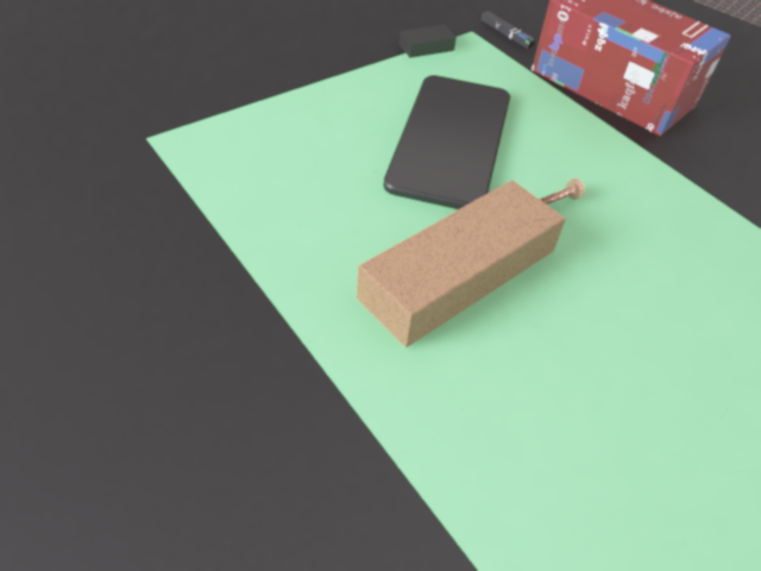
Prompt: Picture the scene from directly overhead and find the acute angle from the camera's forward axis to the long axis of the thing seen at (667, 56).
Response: ~50 deg

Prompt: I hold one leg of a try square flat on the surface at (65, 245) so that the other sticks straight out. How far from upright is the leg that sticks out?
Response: ~0 deg

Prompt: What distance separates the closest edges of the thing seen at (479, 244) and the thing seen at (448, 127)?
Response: ~10 millimetres

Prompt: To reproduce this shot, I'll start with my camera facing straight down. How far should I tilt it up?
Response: ~41 deg

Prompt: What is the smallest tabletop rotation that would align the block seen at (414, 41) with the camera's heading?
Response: ~64 deg

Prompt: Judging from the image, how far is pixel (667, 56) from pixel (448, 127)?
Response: ~166 millimetres

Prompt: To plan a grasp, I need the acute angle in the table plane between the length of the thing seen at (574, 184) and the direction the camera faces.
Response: ~55 deg

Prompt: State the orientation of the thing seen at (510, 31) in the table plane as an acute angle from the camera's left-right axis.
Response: ~52 deg

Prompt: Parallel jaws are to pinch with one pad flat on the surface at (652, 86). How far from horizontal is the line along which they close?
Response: ~0 deg

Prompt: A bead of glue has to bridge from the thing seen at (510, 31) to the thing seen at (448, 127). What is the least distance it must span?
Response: ~85 millimetres

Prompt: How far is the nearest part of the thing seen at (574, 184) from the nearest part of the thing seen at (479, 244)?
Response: ~21 millimetres

